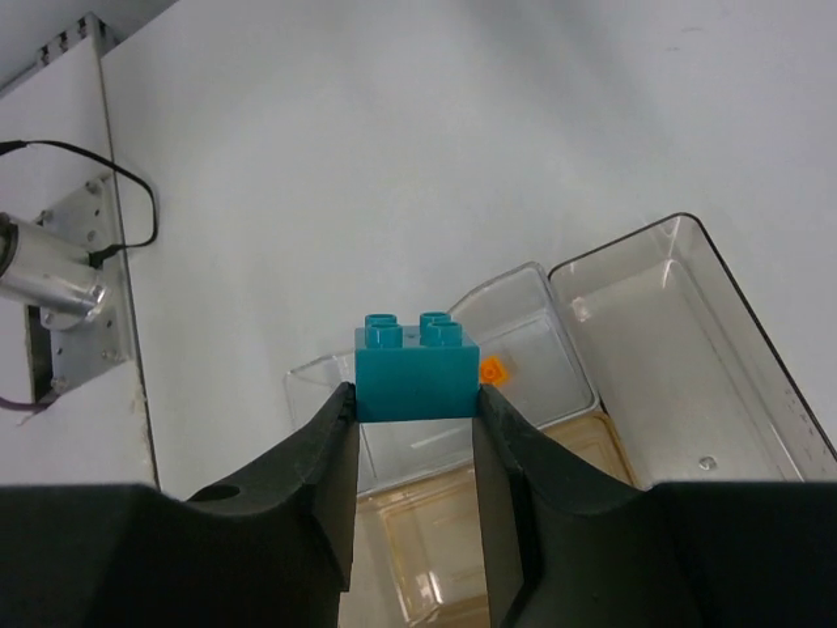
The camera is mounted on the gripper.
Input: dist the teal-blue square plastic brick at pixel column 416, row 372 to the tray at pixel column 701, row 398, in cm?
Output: 21.3
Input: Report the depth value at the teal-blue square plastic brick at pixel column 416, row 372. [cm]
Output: 13.0
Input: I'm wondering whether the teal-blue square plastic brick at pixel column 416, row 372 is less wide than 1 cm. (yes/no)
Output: no
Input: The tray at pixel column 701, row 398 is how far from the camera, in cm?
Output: 27.6
